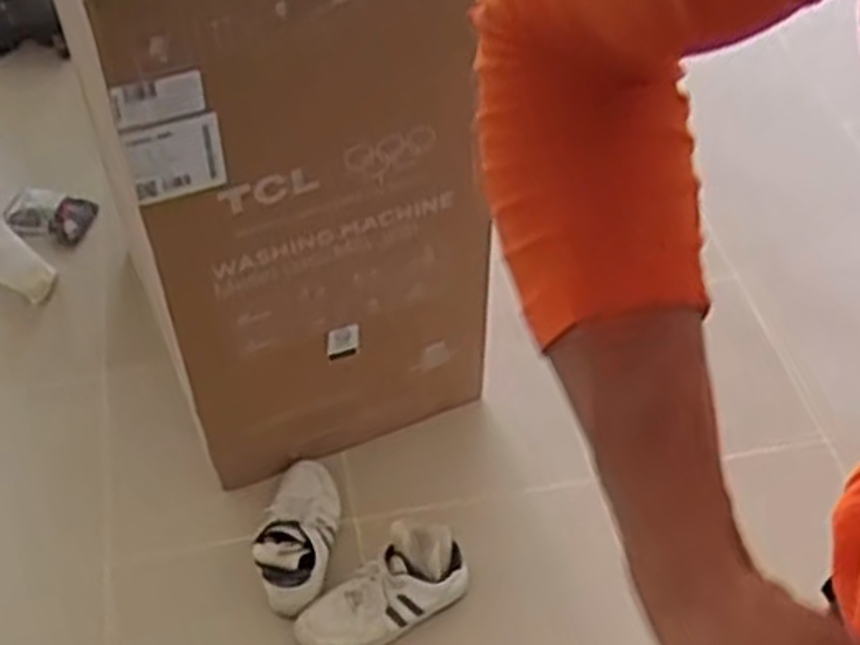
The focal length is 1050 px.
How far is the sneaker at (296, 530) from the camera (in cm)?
176.6
